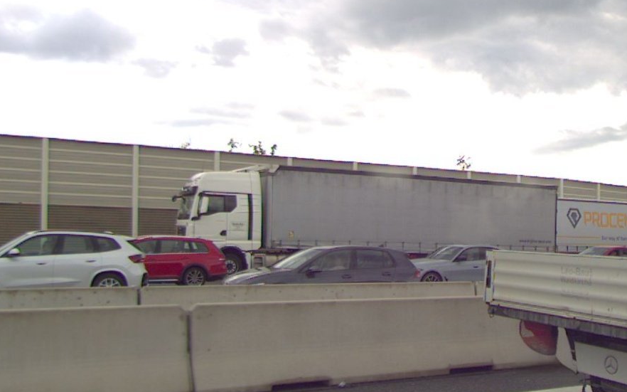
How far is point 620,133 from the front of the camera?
5104mm

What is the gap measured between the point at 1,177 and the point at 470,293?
34.8 meters

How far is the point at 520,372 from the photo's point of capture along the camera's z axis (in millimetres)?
3396

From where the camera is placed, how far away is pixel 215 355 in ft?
21.5

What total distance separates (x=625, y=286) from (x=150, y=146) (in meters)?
35.1

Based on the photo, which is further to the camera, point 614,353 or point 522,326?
point 614,353

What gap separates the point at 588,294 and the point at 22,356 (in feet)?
15.4

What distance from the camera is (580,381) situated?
3177mm

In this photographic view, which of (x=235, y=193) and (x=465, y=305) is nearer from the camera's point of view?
(x=465, y=305)

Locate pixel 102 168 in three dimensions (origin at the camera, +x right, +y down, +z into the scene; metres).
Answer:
(-10.09, -1.25, 36.01)

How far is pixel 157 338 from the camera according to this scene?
21.1 feet

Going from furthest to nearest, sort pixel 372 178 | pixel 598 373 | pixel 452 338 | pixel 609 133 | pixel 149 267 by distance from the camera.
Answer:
pixel 372 178 > pixel 149 267 > pixel 609 133 > pixel 598 373 > pixel 452 338

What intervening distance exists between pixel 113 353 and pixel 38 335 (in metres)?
0.60

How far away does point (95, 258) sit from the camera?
1639cm

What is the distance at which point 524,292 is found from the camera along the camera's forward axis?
308 centimetres

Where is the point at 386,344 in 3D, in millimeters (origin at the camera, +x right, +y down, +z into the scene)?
(295, 574, 2773)

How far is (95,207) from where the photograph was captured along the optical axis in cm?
3564

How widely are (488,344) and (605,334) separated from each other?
0.69m

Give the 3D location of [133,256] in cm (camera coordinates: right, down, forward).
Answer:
(-403, 136, 1669)

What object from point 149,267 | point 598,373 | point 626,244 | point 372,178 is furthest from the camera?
point 372,178

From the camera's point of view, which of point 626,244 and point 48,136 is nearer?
point 626,244

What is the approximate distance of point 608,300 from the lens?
3.28 metres

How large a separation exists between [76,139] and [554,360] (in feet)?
115
